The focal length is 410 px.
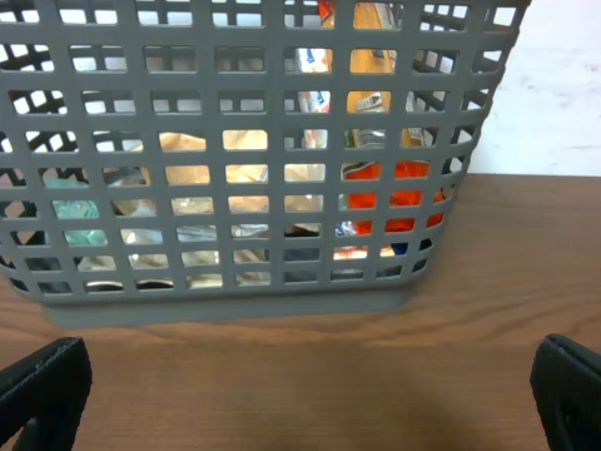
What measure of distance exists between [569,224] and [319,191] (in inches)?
15.56

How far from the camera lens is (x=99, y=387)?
79mm

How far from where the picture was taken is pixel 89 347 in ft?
1.020

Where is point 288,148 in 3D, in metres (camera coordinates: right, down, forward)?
(-0.007, -0.047, 0.247)

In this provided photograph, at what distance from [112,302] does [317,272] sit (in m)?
0.159

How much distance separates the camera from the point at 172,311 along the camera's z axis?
0.329m

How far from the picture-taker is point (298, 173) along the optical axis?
0.874 feet

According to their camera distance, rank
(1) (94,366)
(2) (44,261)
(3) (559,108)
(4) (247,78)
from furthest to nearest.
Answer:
(3) (559,108), (2) (44,261), (4) (247,78), (1) (94,366)

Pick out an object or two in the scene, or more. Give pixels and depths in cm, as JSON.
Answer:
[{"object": "container", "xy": [218, 149], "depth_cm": 24.0}]

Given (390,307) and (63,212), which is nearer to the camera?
(63,212)

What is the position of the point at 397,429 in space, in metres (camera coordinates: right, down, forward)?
(0.063, 0.131, 0.259)

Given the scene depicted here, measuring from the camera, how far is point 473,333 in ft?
1.086

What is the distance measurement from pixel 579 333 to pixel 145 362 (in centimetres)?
35.0

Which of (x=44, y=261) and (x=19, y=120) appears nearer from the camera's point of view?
(x=19, y=120)

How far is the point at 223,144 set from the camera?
24.0 centimetres

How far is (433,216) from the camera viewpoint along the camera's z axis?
0.299 metres

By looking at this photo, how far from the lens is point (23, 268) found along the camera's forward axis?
282mm
